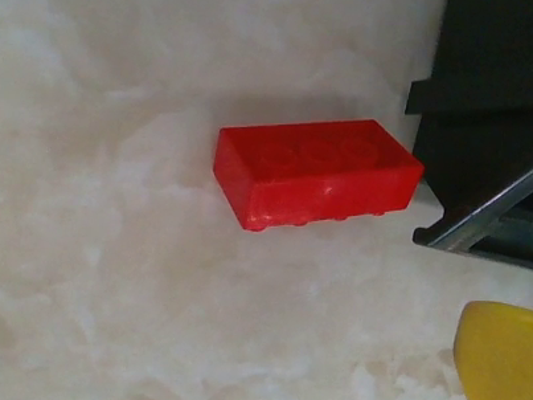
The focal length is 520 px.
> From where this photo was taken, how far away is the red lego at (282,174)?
162 mm.
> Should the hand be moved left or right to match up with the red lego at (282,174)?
Right.
